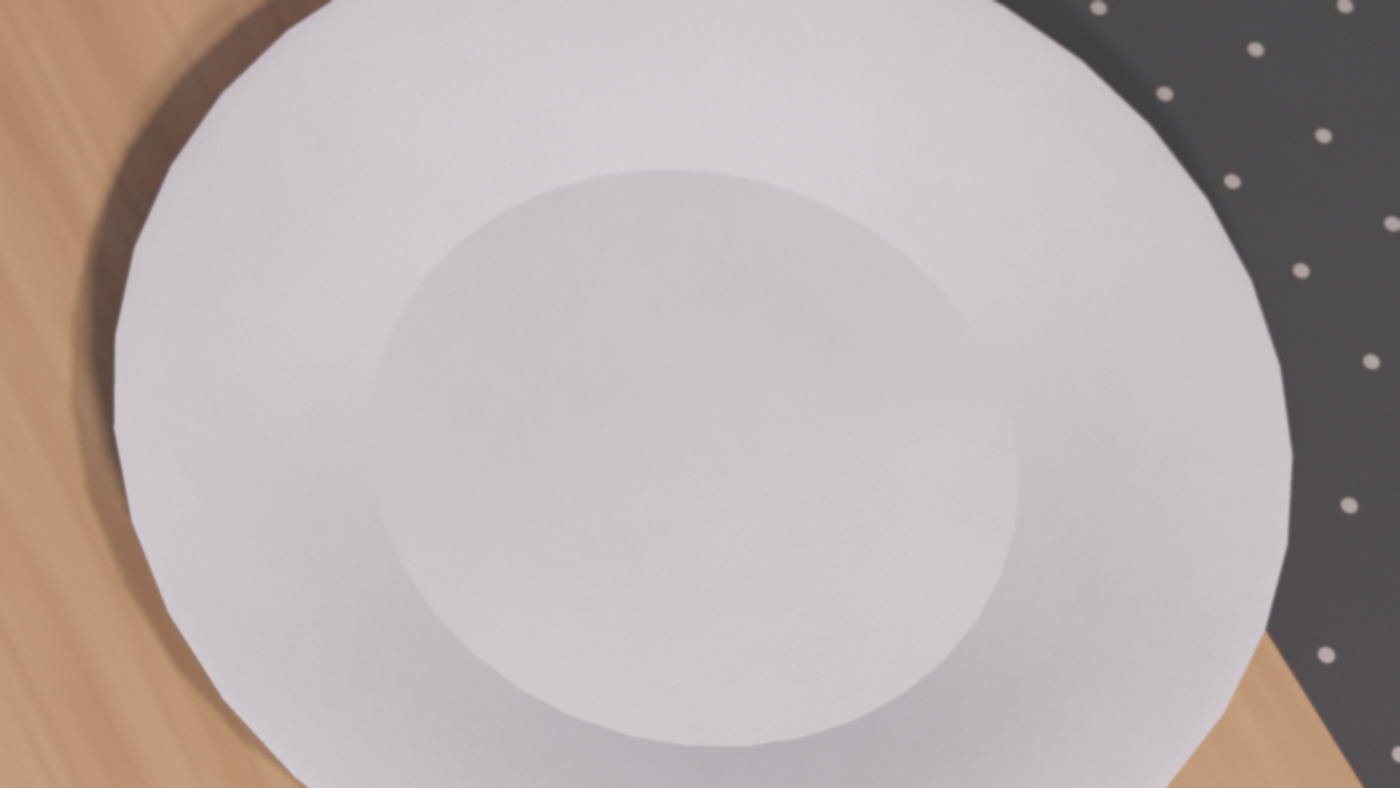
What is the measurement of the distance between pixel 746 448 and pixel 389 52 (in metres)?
0.078

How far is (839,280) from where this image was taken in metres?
0.634

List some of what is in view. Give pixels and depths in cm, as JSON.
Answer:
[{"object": "plate", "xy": [699, 404], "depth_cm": 62.0}]

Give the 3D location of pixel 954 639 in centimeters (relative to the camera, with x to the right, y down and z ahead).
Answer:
(3.6, 3.5, 60.7)

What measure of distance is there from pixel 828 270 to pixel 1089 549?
0.192 ft

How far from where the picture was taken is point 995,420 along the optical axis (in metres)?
0.626

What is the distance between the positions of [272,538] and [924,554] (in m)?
0.093

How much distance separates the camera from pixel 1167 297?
0.627 metres

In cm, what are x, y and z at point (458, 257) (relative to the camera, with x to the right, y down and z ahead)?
(-3.5, -2.0, 62.6)

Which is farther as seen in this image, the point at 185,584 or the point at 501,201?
the point at 501,201

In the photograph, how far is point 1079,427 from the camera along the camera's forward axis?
0.622m

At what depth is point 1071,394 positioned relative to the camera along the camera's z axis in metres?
0.625

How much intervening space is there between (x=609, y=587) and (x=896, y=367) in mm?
57

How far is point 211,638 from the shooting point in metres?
0.574

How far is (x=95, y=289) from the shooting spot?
2.030 feet

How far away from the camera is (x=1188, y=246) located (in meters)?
0.629
